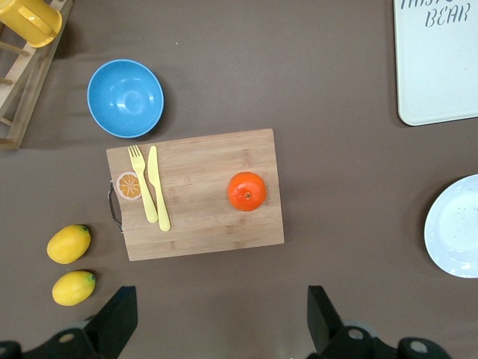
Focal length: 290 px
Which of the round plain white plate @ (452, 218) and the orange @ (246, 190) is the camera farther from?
The round plain white plate
